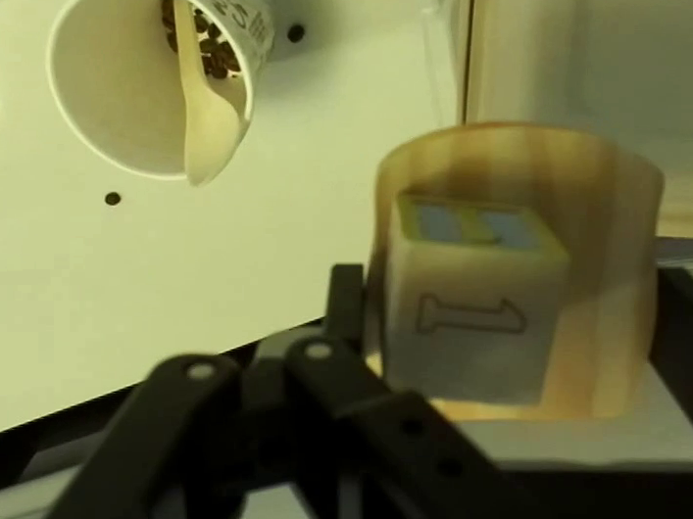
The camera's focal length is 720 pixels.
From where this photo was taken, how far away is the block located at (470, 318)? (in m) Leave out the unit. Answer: 0.139
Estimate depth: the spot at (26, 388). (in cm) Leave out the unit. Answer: 58.4
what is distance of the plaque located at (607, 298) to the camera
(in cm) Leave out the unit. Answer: 15.7
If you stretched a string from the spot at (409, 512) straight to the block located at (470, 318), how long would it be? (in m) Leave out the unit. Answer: 0.061
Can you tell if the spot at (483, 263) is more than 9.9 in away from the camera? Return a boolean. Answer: false
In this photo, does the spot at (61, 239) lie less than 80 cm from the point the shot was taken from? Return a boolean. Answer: true
